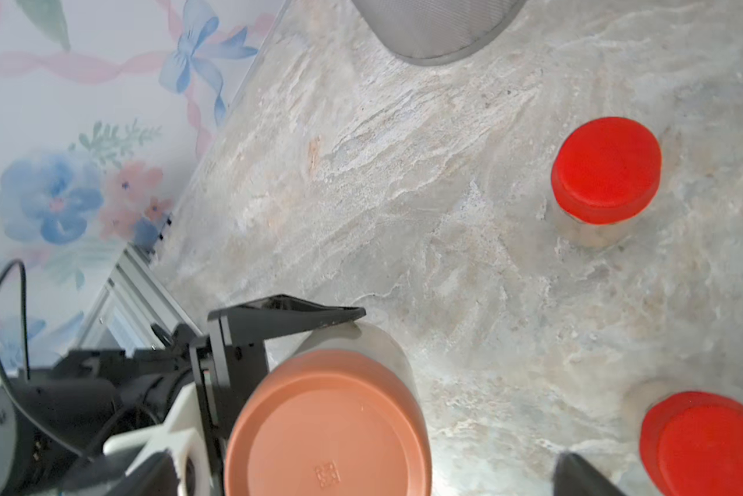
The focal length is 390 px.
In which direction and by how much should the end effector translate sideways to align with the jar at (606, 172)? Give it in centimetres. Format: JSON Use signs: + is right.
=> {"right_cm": 16.7}
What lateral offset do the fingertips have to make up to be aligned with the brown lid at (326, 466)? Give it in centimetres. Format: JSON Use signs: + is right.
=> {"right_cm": -1.8}
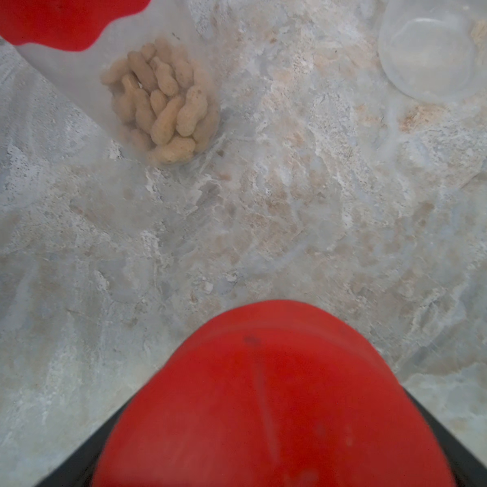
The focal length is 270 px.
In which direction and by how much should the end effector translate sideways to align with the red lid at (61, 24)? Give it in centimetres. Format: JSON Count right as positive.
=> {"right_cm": -7.1}
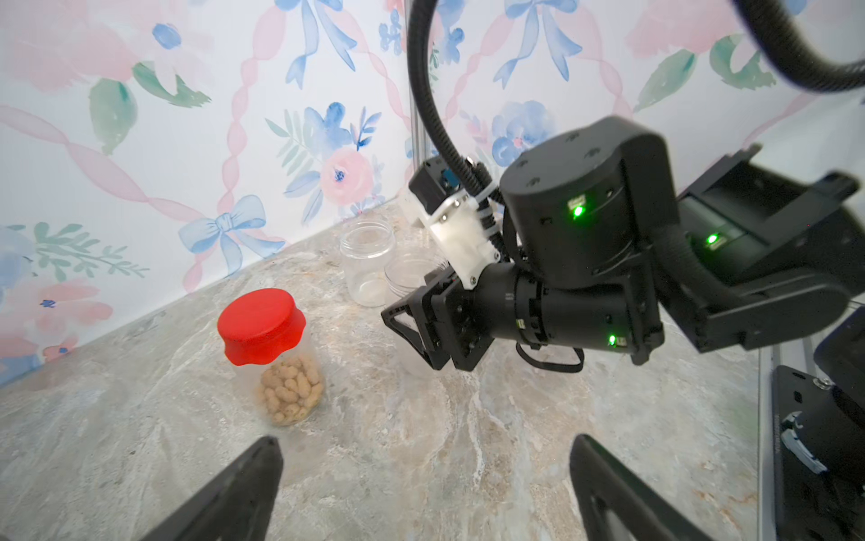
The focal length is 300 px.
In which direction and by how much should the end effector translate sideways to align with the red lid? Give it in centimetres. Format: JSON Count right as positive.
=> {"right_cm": -14.1}
